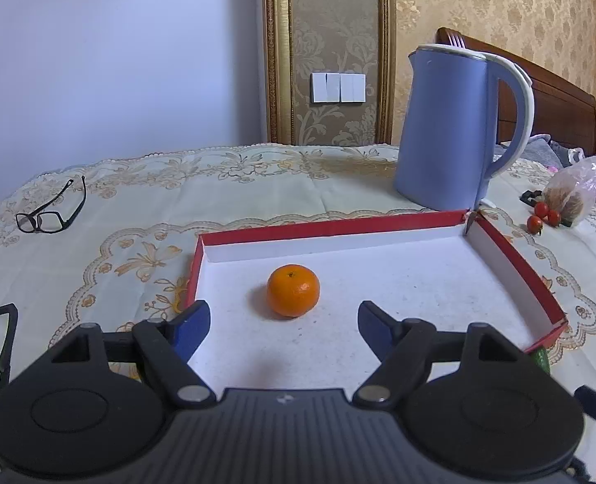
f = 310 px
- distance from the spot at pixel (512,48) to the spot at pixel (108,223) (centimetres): 164.7
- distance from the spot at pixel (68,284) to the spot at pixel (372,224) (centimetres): 34.6
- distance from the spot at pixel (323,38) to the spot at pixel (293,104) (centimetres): 22.2
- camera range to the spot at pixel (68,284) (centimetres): 27.2
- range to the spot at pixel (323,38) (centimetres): 73.9
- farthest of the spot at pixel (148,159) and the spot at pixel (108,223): spot at pixel (148,159)
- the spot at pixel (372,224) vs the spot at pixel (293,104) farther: spot at pixel (293,104)
